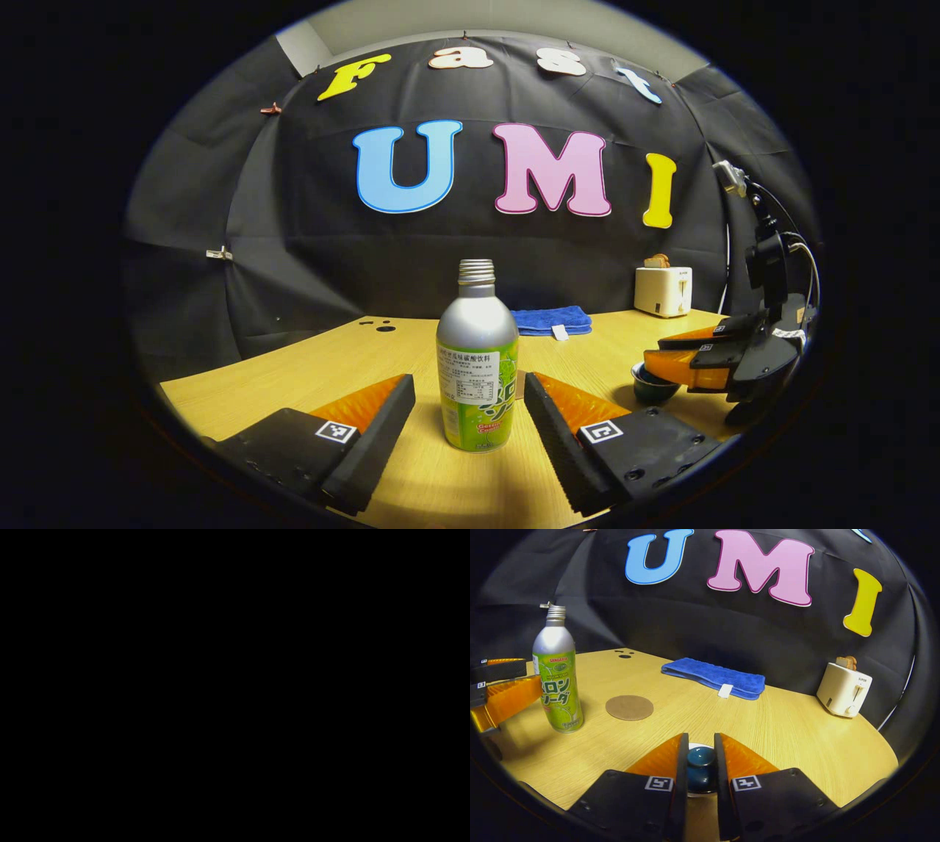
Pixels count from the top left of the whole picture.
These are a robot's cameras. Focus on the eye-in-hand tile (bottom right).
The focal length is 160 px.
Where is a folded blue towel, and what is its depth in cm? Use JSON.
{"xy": [713, 677], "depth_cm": 53.1}
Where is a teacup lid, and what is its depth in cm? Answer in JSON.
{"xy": [700, 763], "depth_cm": 9.4}
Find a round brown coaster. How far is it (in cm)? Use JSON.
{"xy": [629, 707], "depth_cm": 28.0}
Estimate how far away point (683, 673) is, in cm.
54.7
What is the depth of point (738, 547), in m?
0.405
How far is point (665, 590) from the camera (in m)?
0.567
